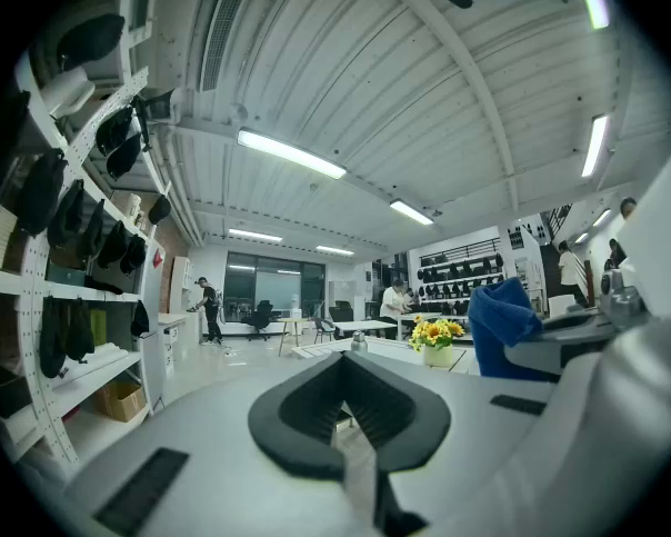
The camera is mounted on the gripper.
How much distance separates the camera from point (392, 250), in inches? 207.3 in
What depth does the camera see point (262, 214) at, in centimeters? 336.0 cm
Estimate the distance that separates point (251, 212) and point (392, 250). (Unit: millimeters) 4216 mm
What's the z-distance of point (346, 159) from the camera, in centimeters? 201.4 cm
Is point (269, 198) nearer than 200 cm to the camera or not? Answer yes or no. no
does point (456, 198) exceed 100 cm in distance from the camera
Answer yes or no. yes
